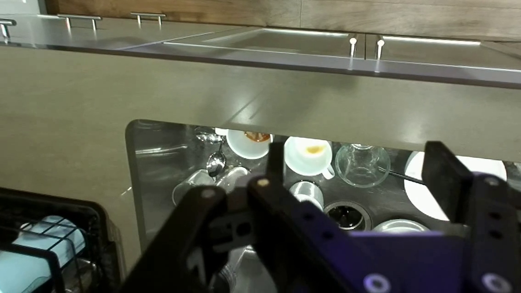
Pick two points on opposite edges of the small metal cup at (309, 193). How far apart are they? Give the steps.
True size: about 7.0 cm
Endpoints: (292, 186), (323, 199)
Size in pixels = sqrt((323 - 292)^2 + (199 - 186)^2) = 34 px
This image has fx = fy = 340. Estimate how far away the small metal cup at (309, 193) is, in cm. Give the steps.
Depth = focal length * true size / size in pixels = 340 * 7.0 / 34 = 70.0 cm
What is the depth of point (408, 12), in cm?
131.1
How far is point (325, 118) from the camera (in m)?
0.454
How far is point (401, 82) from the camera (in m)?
0.417
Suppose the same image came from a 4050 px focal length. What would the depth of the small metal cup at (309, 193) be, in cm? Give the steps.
Depth = focal length * true size / size in pixels = 4050 * 7.0 / 34 = 833.8 cm
